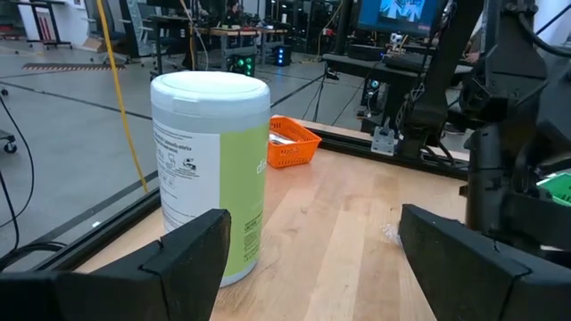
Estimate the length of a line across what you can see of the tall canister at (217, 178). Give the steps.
Real span ≈ 9.7 cm
Opposite edges: (160, 178), (264, 178)
Apparent span = 264 − 160 = 104 px
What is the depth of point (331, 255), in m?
0.38
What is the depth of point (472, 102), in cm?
31.9
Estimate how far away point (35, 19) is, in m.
5.41
